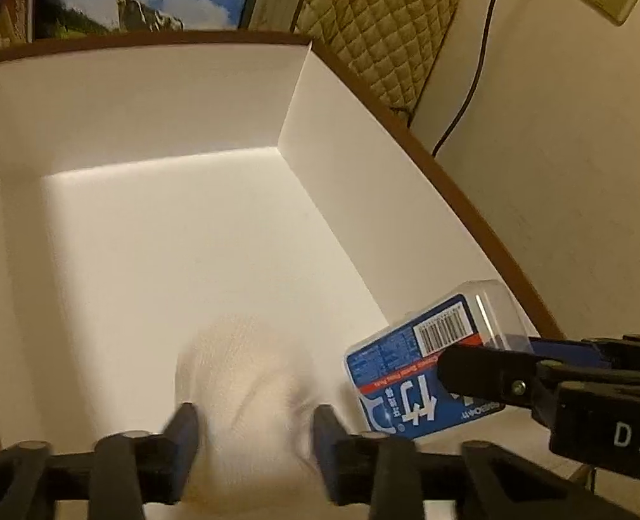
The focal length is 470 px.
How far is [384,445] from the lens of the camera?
0.098m

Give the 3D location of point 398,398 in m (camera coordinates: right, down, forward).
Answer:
(0.036, 0.061, 0.204)

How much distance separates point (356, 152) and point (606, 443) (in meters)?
0.270

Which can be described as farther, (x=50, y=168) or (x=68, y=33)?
(x=68, y=33)

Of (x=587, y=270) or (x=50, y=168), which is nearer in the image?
(x=50, y=168)

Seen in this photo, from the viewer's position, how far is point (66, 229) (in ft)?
0.962

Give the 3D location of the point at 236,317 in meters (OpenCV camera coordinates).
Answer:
(-0.054, 0.036, 0.299)

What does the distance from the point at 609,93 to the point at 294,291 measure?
0.541 meters

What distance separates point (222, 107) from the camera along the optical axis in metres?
0.356

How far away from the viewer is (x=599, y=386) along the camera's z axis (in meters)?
0.104

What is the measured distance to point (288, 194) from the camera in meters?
0.390

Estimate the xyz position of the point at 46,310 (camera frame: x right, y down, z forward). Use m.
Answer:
(-0.165, 0.028, 0.252)

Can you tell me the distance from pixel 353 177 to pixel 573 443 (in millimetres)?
267

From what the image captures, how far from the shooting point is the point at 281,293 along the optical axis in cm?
32.3

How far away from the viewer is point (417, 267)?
302mm

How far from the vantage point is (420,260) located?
30.0 centimetres

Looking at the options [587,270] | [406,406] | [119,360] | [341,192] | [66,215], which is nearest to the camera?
[406,406]

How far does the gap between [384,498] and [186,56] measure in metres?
0.311

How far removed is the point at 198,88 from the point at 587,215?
0.571 metres

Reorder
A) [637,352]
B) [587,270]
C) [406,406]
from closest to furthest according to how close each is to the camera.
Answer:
[637,352] → [406,406] → [587,270]

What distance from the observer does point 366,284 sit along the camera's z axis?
353 millimetres

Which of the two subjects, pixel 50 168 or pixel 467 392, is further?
pixel 50 168

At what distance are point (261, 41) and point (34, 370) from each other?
0.272 metres
